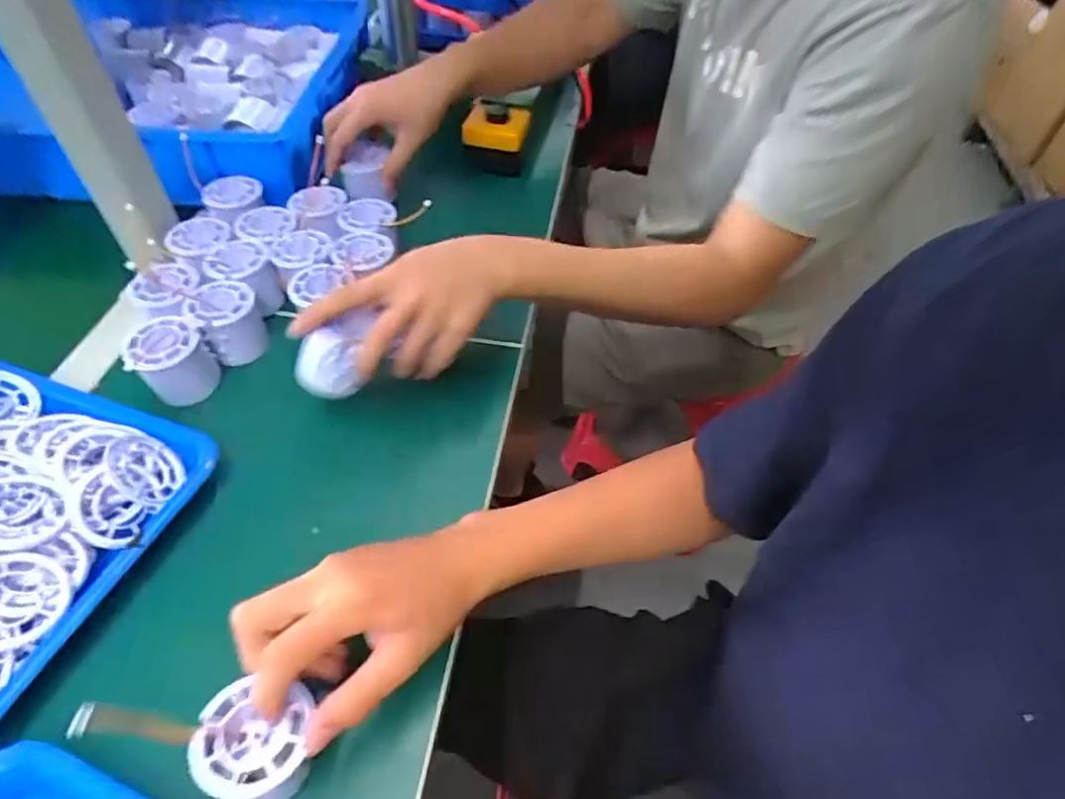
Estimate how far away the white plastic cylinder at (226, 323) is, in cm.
52.9
